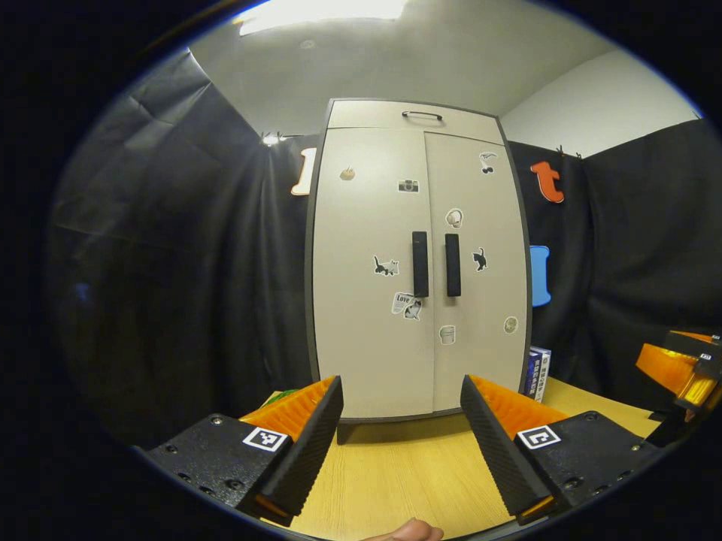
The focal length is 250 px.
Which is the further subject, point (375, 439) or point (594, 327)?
point (594, 327)

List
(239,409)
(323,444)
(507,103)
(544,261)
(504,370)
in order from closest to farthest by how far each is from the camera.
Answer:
(323,444) < (504,370) < (239,409) < (544,261) < (507,103)

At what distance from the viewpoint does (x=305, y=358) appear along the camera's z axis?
3.057 feet

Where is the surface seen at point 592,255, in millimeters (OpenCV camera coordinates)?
(1066, -89, 729)

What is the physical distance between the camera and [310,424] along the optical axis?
3.45 inches

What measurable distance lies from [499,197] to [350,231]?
1.205 ft

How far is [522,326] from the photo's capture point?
464 millimetres

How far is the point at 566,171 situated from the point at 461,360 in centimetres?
117.1

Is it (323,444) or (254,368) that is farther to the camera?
(254,368)

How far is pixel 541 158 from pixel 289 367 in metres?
1.645

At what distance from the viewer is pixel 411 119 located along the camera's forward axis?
504 millimetres

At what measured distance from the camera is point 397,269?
18.08 inches

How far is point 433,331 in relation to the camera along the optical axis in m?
0.459

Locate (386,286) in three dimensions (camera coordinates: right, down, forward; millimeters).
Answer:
(49, 35, 458)

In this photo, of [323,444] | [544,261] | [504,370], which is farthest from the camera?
[544,261]

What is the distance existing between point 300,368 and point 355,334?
2.059ft

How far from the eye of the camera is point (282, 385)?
91.1 cm

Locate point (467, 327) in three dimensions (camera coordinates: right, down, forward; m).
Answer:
(0.225, 0.142, 0.466)

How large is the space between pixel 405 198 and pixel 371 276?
196 mm

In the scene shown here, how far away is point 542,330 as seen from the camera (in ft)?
2.707

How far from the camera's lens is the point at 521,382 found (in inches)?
17.40

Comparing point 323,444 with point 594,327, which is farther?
point 594,327

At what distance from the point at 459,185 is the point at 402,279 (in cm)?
28.7
